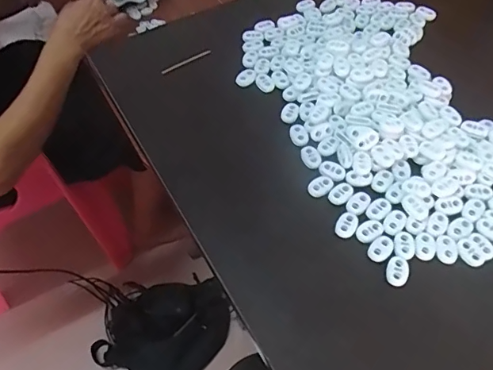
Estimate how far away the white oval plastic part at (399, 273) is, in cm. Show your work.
Edge pixels: (397, 256), (397, 287)
Actual size: about 2.3 cm
Size in the image = 287 - 256 = 31 px
Focal length: about 460 px
Depth = focal length * actual size / size in the image = 460 * 2.3 / 31 = 34.1 cm
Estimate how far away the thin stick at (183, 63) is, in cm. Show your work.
Edge pixels: (161, 73), (211, 50)
Actual size: about 5.6 cm
Size in the image = sqrt((211 - 161)^2 + (73 - 50)^2) = 55 px
Depth = focal length * actual size / size in the image = 460 * 5.6 / 55 = 46.8 cm
